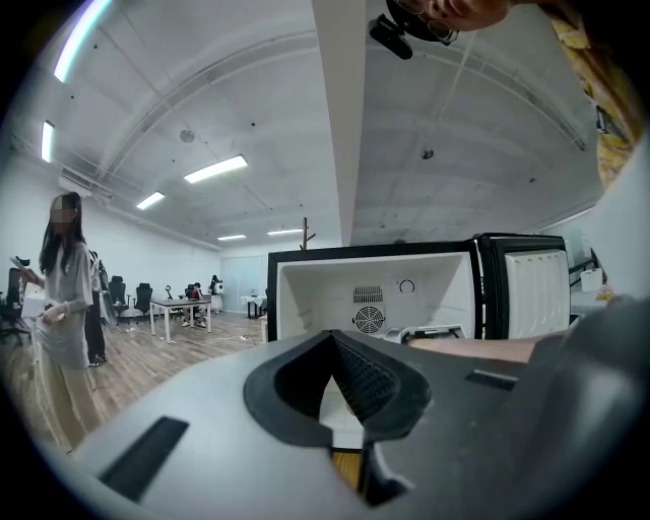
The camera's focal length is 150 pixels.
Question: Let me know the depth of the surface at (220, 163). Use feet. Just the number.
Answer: 5.5

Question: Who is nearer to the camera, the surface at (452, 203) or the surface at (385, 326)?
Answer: surface at (385, 326)

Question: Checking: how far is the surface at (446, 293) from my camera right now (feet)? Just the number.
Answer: 1.0

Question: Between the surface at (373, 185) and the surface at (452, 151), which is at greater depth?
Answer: surface at (373, 185)

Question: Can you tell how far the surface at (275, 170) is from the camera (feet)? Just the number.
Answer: 9.6

